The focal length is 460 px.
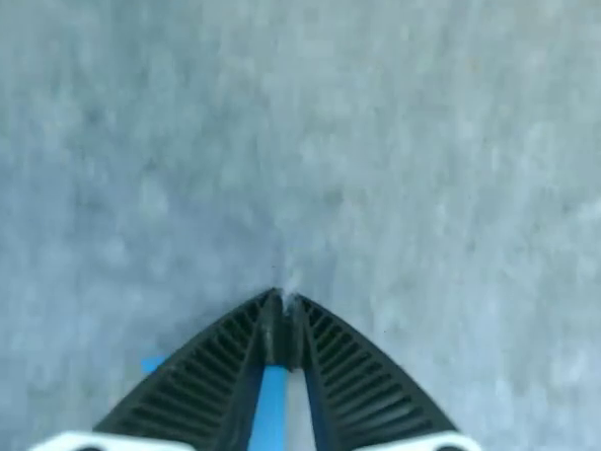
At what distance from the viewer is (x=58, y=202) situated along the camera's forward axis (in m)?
0.122

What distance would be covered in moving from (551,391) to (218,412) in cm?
9.7

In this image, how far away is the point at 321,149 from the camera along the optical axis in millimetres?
125

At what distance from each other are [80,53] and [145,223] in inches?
1.87

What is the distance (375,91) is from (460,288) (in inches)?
2.35

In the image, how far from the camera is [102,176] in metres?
0.122

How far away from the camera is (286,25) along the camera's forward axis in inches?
4.88

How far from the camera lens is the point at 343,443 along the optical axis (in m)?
0.079

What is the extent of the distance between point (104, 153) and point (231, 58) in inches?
1.65

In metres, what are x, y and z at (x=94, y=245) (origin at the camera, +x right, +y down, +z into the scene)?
(-0.054, 0.005, 0.122)

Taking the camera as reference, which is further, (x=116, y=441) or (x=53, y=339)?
(x=53, y=339)

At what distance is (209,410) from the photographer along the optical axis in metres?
0.085

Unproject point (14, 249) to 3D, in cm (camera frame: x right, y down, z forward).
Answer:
(-7.4, 0.6, 12.1)

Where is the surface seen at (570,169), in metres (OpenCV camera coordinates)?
(0.077, -0.016, 0.128)

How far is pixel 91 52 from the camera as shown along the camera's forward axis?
12.2 centimetres

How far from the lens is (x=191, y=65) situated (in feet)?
0.403

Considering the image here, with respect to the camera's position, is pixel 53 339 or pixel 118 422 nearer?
pixel 118 422

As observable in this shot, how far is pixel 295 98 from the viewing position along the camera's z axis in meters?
0.124

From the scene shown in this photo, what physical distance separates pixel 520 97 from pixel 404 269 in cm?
5.8

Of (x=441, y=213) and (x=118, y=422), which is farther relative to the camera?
(x=441, y=213)

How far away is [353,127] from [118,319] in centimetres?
8.1
